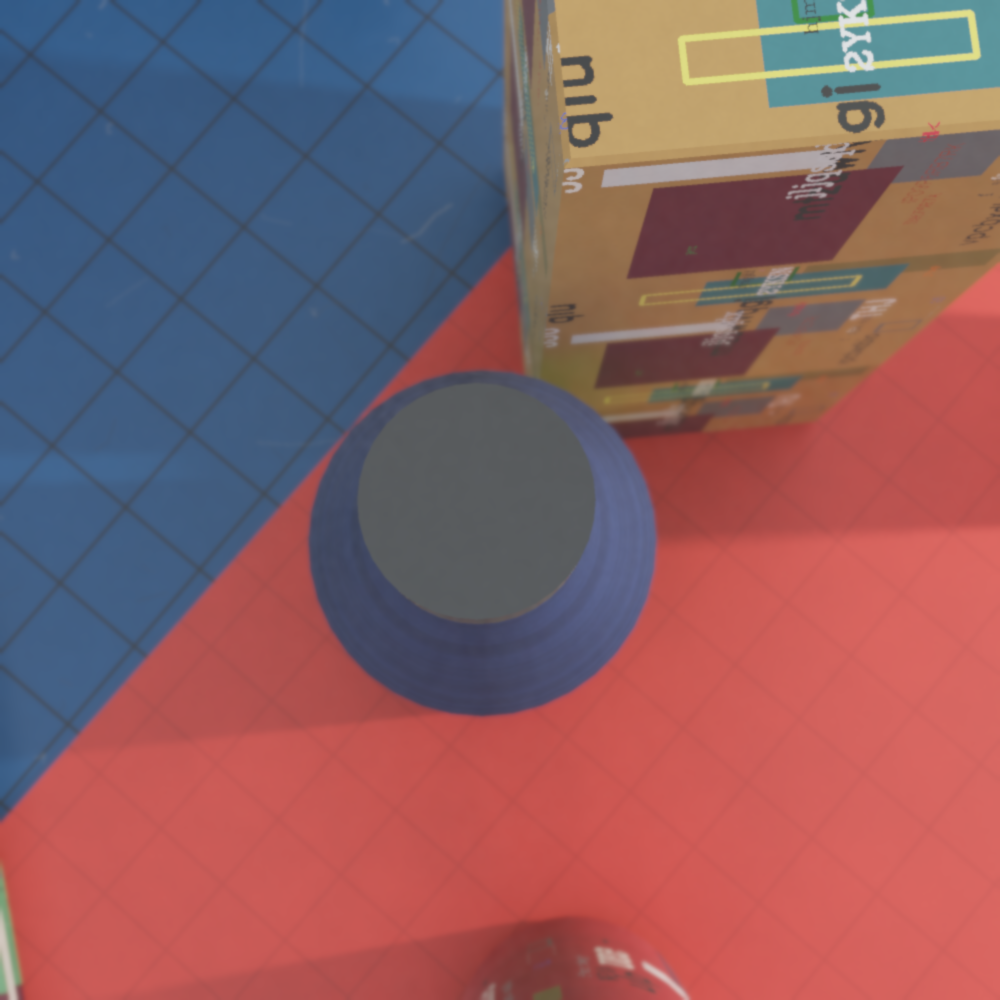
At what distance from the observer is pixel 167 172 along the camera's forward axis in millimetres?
351

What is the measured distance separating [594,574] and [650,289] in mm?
43

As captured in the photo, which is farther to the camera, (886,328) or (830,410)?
(830,410)

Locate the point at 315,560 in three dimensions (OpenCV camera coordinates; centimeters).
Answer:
(-2.9, 1.0, 22.3)

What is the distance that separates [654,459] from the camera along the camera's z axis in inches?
13.37

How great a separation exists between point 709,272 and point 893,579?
0.507 ft

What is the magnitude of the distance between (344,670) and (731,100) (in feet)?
0.670

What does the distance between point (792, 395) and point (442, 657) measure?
0.129 meters

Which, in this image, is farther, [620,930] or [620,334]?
[620,930]

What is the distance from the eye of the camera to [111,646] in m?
0.336

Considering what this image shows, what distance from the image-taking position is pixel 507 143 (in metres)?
0.315

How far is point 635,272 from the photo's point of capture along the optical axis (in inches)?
7.91

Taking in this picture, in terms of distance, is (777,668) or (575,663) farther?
(777,668)

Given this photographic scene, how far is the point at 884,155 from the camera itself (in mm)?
163

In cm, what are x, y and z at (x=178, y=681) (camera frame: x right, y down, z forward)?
(-7.6, 4.3, 33.3)

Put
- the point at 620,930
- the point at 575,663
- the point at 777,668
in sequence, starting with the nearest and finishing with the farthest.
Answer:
the point at 575,663 → the point at 620,930 → the point at 777,668

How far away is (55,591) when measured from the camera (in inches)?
13.28

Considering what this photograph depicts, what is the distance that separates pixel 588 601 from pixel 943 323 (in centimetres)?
17.7

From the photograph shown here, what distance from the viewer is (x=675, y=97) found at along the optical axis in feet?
0.519

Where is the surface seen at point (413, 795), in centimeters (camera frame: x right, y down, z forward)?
(-2.0, 6.9, 32.9)

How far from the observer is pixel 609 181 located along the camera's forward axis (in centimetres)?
16.3

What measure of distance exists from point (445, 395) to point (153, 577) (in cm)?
17.8

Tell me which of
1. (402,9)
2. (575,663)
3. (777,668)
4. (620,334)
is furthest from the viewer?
(402,9)
